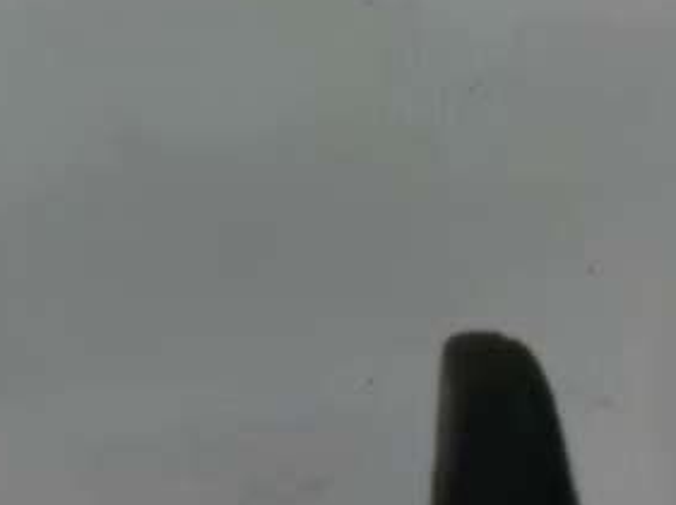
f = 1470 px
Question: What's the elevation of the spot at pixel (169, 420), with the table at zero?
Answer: Roughly 0.000m.

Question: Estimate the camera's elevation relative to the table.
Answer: Roughly 0.429m.

